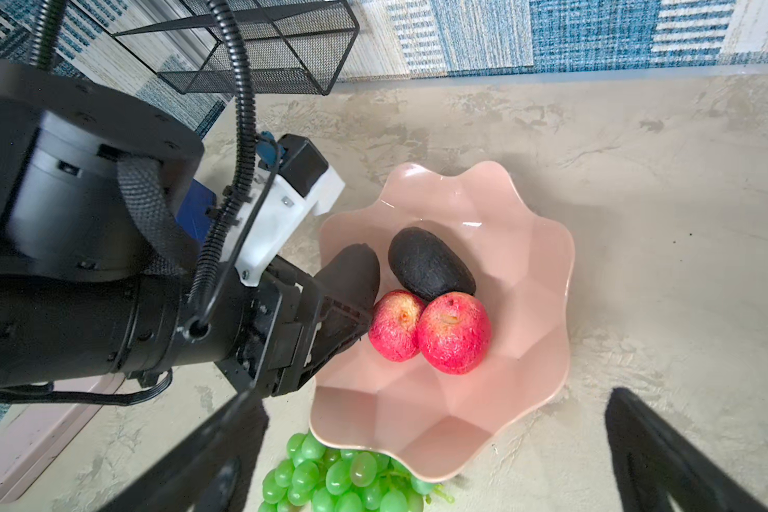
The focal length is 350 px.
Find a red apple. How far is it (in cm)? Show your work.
Pixel: (452, 328)
Endpoints: (431, 363), (478, 301)
Apparent size = sqrt((478 - 431)**2 + (363 - 301)**2) = 78 px
True size ~ 5.9 cm
Depth = focal length * true size / apparent size = 350 * 5.9 / 78 = 26.5 cm
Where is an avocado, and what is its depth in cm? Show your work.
Pixel: (432, 272)
Endpoints: (408, 290), (450, 249)
Apparent size = sqrt((450 - 408)**2 + (290 - 249)**2) = 59 px
True size ~ 5.2 cm
Depth = focal length * true size / apparent size = 350 * 5.2 / 59 = 30.8 cm
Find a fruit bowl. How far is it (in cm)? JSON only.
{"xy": [414, 413], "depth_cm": 27.9}
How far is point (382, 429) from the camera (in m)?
0.27
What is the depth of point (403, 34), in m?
0.53
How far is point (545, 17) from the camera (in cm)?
43.9
